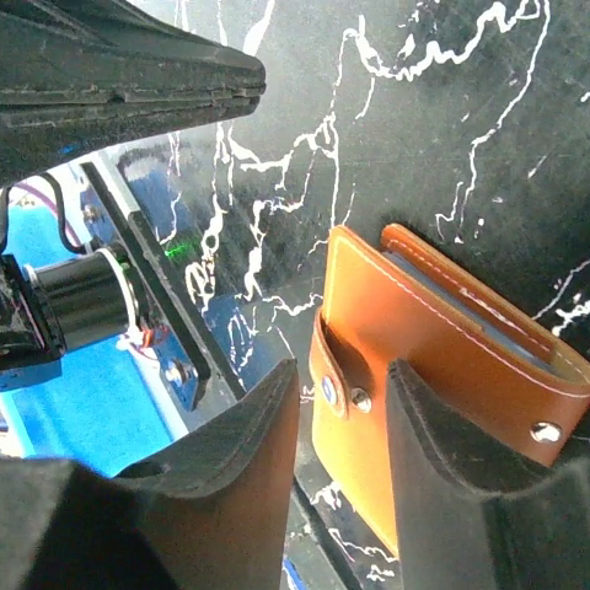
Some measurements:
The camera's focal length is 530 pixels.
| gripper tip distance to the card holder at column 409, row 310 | 2.6cm |
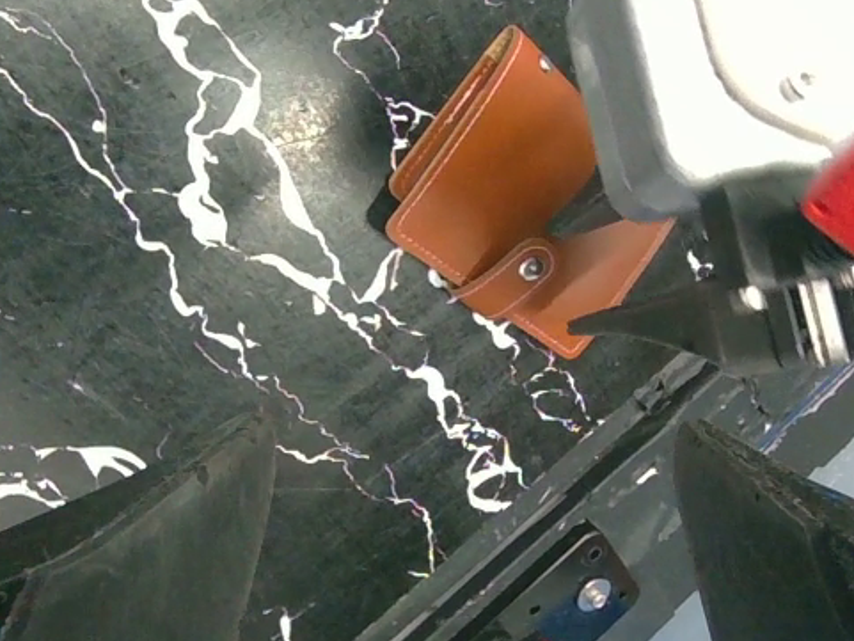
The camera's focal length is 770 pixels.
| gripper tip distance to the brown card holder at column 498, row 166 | 14.0cm |
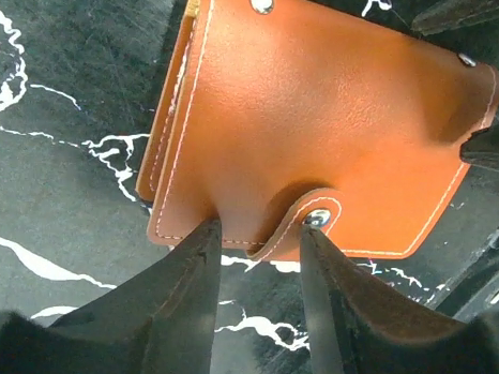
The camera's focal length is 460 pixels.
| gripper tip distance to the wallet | 4.4cm |
